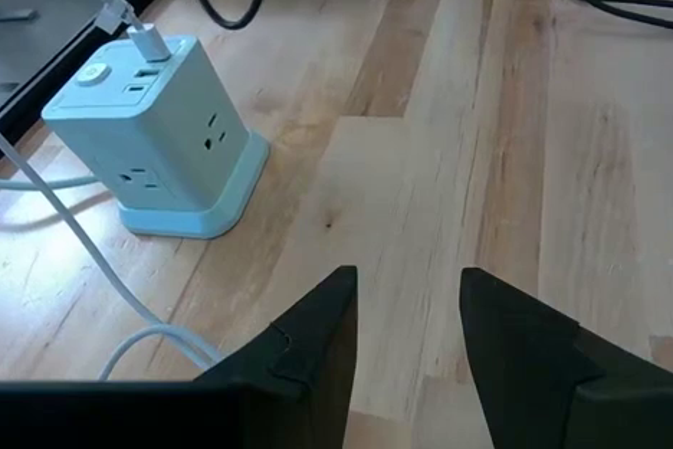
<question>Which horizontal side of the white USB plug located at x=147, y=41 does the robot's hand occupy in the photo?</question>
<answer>right</answer>
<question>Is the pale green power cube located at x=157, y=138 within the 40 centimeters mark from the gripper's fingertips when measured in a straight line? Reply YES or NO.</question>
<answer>YES</answer>
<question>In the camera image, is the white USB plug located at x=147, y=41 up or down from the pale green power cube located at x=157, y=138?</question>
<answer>up</answer>
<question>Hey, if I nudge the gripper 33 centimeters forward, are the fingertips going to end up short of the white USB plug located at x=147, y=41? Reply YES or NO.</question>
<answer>NO</answer>
